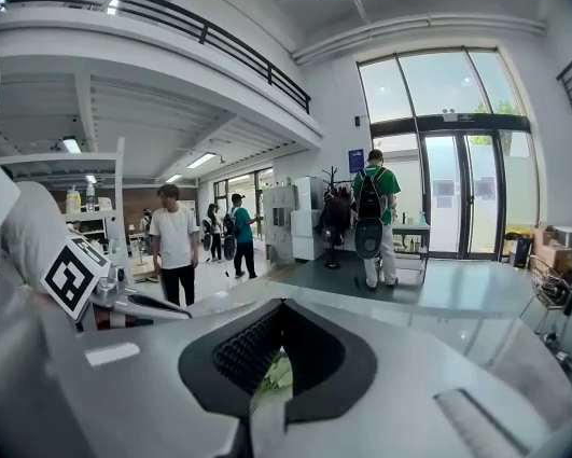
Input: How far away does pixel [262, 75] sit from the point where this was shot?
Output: ~204.9 centimetres
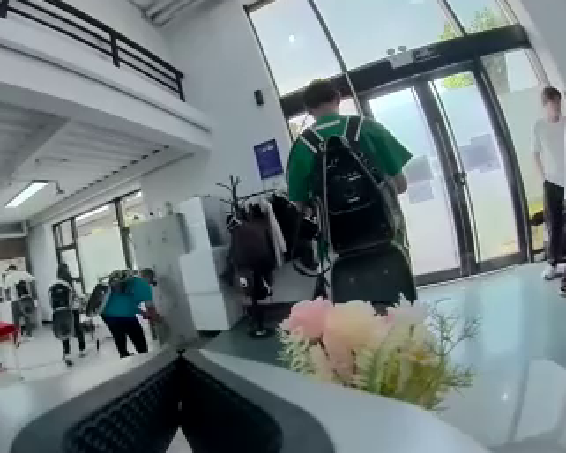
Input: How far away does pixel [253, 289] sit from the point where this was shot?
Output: ~264.9 centimetres
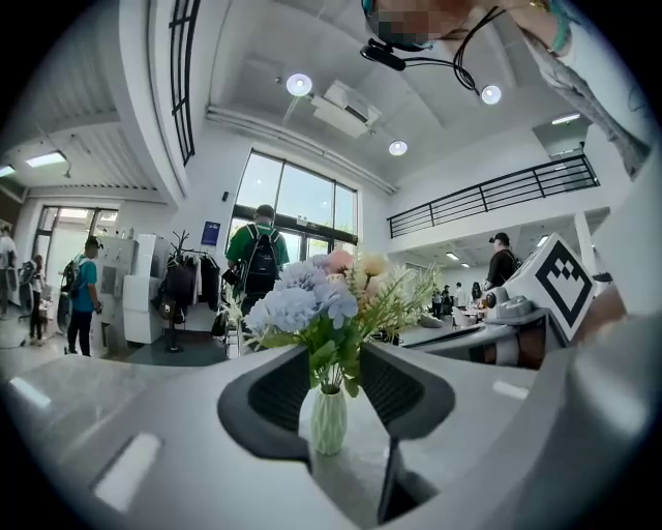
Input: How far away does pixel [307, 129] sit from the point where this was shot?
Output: ~363.4 centimetres
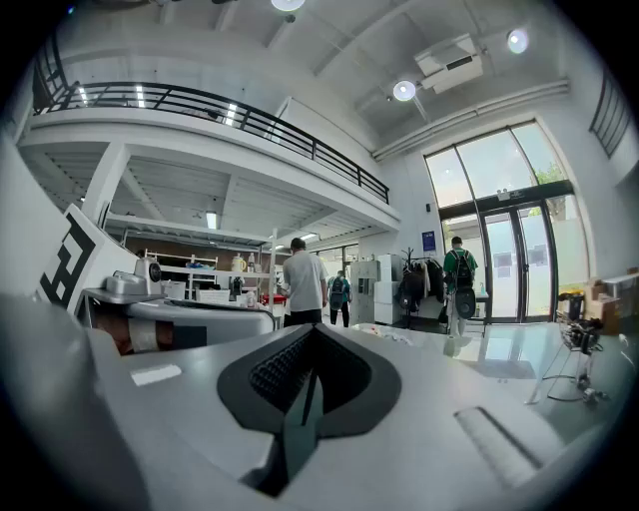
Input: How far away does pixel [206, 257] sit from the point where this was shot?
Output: ~534.4 centimetres
